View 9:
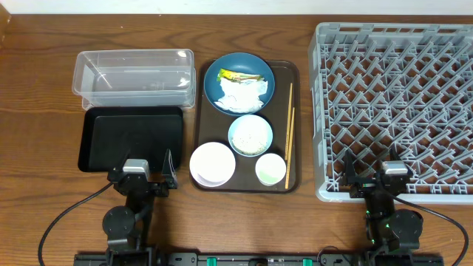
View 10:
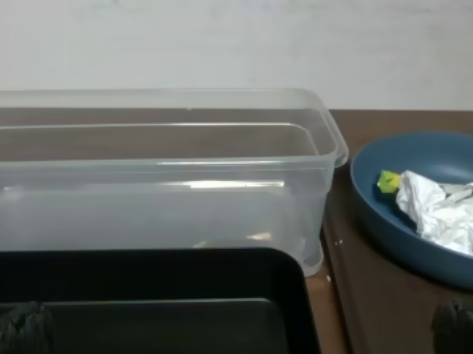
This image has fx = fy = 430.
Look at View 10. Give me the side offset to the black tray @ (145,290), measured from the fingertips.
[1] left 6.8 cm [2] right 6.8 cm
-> [1] left 6.8 cm
